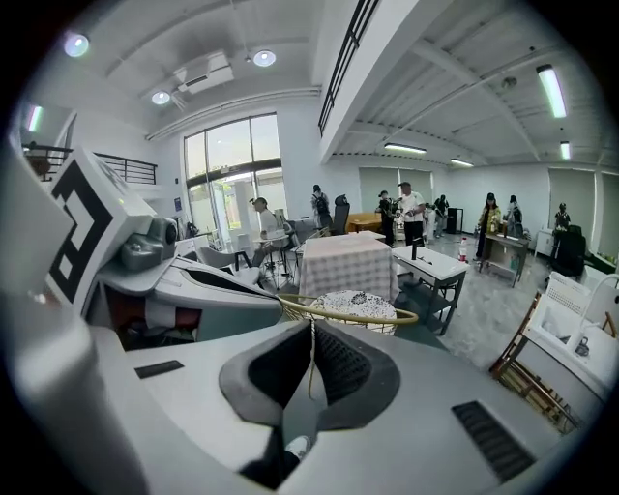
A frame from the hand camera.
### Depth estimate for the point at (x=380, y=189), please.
177.0 inches

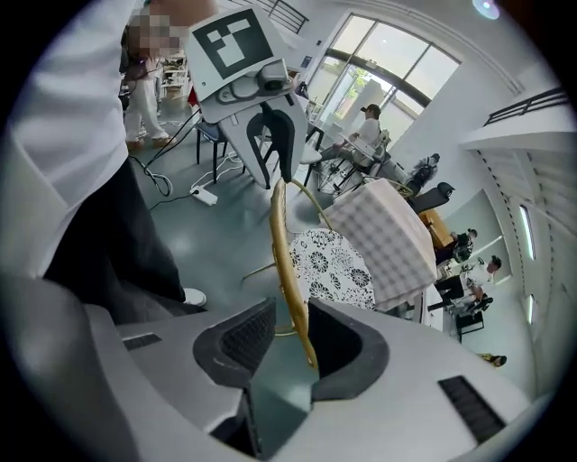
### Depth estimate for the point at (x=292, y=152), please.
6.3 inches

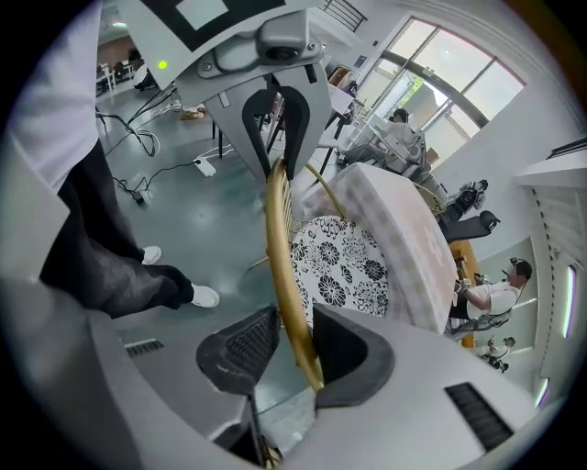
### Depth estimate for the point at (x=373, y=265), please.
16.4 inches

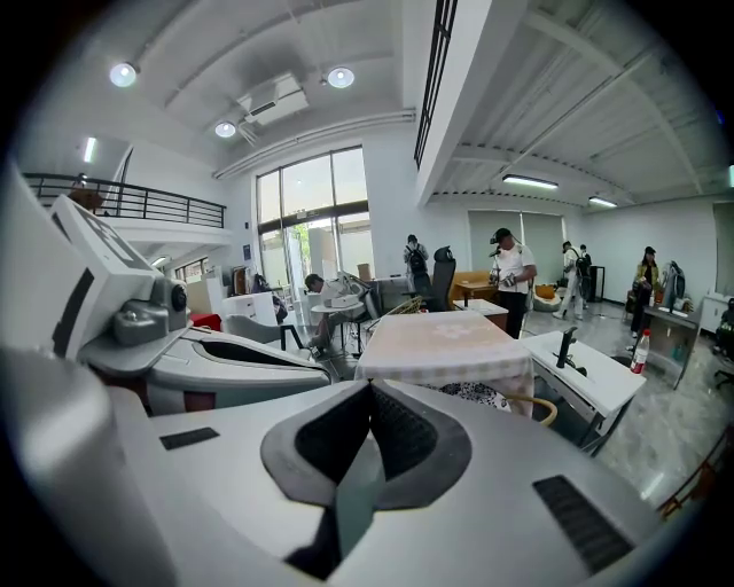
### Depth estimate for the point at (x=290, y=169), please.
169.8 inches

